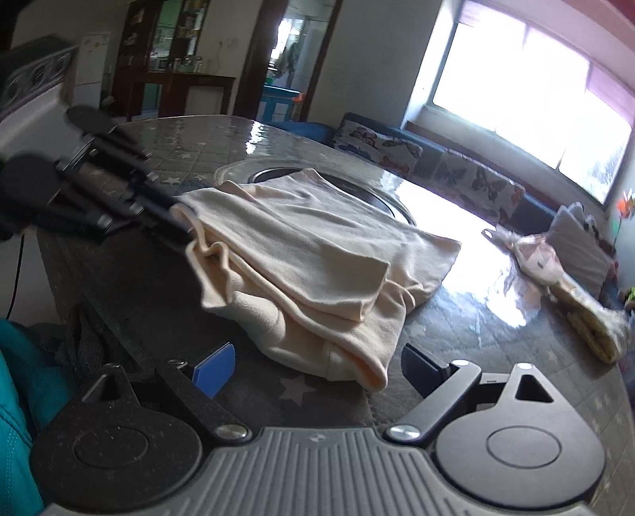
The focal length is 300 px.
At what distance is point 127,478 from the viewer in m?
0.035

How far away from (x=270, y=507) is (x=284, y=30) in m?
4.785

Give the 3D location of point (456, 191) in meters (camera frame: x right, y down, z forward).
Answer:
(0.903, -0.539, 1.717)

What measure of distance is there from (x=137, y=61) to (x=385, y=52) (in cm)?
392.5

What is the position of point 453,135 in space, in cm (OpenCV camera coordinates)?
(123.0, -125.4, 225.2)

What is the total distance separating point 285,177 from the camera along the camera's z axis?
0.452 m

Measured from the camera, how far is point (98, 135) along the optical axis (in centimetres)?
15.9

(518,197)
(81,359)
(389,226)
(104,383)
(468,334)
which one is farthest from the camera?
(518,197)

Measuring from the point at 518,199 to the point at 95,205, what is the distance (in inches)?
81.76

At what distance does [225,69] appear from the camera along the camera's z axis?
7.877 ft

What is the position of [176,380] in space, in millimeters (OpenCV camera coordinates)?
(-42, 31, 76)

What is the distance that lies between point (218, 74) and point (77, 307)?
324.3 cm

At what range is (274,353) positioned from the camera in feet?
0.577

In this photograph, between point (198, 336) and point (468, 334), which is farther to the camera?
point (468, 334)

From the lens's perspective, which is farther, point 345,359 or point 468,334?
point 468,334

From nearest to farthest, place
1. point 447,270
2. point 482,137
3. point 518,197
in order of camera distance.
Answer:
1. point 447,270
2. point 518,197
3. point 482,137

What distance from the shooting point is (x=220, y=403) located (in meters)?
0.147

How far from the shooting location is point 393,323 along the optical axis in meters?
0.215

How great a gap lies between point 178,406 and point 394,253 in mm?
299

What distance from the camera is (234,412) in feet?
0.475

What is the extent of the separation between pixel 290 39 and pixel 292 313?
4.703m

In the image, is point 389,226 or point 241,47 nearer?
point 389,226

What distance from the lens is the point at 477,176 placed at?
5.370 feet
